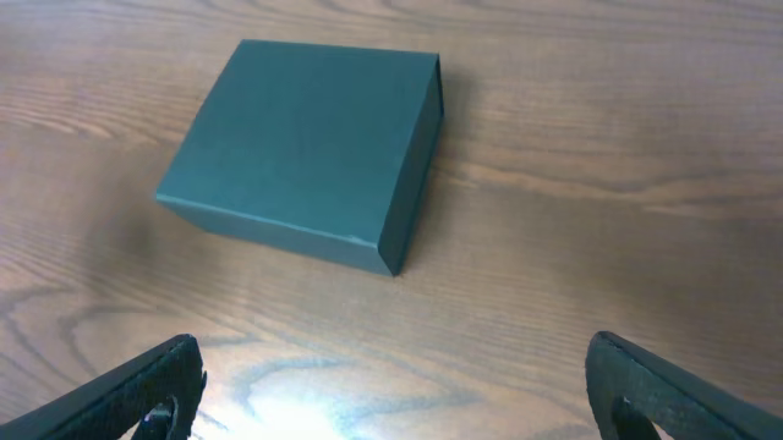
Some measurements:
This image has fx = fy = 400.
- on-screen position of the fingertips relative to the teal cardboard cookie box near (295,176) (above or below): below
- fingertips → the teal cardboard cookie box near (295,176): 23.3 cm
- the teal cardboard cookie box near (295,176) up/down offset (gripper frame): down by 2.7 cm
